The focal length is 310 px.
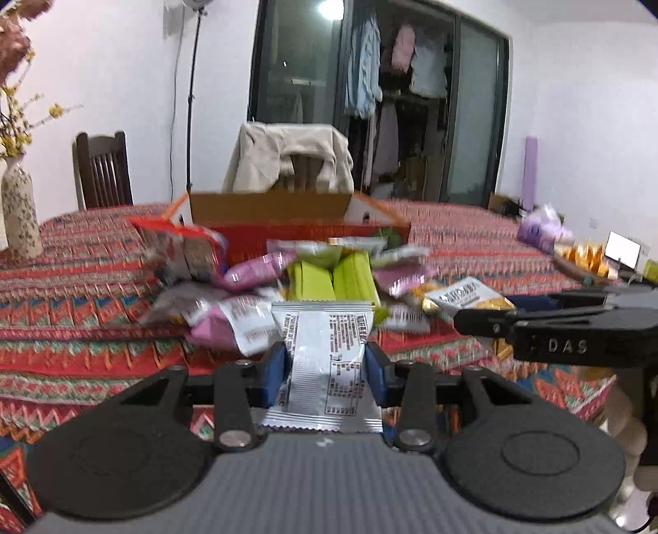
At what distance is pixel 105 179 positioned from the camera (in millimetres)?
861

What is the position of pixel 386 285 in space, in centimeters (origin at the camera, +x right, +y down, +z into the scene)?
(6.3, 1.3, 32.2)

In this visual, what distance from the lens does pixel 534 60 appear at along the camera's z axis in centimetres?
197.5

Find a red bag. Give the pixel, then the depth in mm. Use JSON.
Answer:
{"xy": [185, 246], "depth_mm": 242}

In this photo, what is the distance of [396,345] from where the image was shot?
276 millimetres

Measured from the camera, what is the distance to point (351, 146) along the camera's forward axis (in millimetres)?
3307

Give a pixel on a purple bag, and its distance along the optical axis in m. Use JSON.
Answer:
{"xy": [542, 229], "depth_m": 0.613}

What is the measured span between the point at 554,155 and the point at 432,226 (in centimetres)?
263.2

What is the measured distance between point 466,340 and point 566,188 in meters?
2.89

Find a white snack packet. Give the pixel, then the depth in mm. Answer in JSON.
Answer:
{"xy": [325, 357], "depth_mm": 138}

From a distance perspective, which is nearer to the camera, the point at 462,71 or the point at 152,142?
the point at 152,142

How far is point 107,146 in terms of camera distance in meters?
0.86

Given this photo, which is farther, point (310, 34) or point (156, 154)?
point (310, 34)

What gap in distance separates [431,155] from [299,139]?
125.56 inches

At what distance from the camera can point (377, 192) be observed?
158.53 inches

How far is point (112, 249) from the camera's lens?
0.43 m

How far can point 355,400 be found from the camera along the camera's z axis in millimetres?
131

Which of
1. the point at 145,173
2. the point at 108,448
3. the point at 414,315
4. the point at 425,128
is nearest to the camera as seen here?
the point at 108,448

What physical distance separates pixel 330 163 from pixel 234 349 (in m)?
1.22

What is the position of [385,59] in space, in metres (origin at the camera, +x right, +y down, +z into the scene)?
(0.587, -2.130, 2.483)
